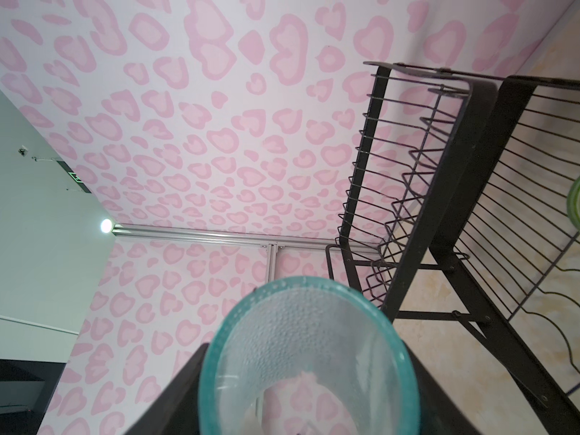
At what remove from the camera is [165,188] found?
0.722m

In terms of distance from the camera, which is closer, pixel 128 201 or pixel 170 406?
pixel 170 406

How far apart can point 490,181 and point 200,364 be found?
1.639ft

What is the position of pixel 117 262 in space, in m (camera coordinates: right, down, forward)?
(-0.585, 0.144, 0.845)

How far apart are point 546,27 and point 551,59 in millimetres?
59

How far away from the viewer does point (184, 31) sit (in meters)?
0.399

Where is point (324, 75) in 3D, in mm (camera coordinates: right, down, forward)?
(62, -235, 431)

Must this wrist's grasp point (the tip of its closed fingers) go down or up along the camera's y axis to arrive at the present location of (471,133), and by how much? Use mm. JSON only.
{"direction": "up", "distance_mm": 103}

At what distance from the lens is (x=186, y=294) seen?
0.814 metres

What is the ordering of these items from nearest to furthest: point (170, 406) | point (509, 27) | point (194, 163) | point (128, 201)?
1. point (170, 406)
2. point (509, 27)
3. point (194, 163)
4. point (128, 201)

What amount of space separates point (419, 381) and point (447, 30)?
46.7 centimetres

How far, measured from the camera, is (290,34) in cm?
38.6

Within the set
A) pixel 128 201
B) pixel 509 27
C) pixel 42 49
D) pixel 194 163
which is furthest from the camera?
pixel 128 201

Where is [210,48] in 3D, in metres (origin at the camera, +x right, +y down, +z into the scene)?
(-0.134, -0.265, 0.415)

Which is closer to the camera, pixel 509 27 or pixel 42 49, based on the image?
pixel 509 27

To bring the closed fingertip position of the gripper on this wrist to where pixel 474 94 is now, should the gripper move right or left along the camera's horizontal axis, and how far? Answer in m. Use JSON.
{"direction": "right", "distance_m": 0.110}

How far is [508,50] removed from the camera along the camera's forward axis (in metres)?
0.371

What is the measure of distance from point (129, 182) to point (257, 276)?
47.3 centimetres

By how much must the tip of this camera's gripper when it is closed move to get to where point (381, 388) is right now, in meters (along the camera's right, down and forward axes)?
(0.024, -0.002, -0.021)

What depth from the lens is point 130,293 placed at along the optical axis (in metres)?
0.805

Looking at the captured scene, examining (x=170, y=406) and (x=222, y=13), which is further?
(x=222, y=13)

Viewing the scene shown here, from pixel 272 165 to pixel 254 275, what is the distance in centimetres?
40.1

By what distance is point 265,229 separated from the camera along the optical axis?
2.853 feet

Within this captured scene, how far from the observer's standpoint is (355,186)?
40.8 cm

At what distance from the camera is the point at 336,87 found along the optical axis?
446 mm

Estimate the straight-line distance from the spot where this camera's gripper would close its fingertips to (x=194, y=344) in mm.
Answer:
780

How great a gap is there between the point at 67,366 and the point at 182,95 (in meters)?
0.774
